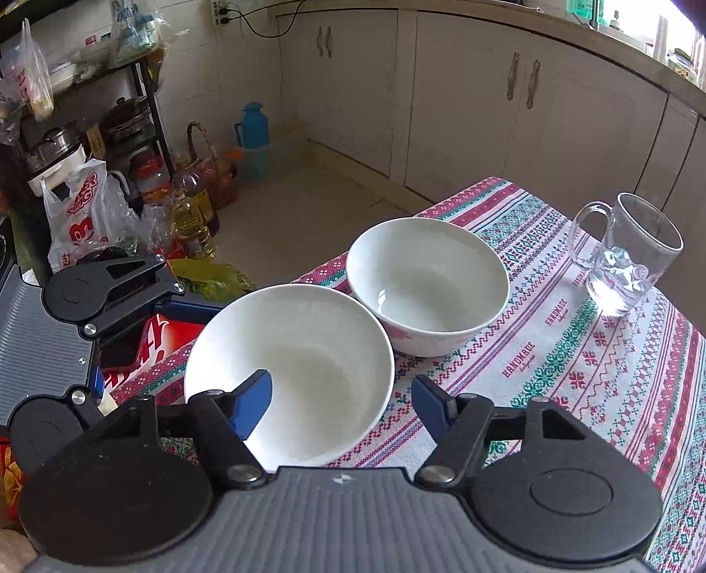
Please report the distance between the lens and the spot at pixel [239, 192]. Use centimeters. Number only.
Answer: 136.9
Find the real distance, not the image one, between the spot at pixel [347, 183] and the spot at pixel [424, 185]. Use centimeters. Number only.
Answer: 40.7
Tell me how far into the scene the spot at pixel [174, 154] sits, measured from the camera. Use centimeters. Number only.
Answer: 125.6
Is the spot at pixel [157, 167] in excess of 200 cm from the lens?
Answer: No
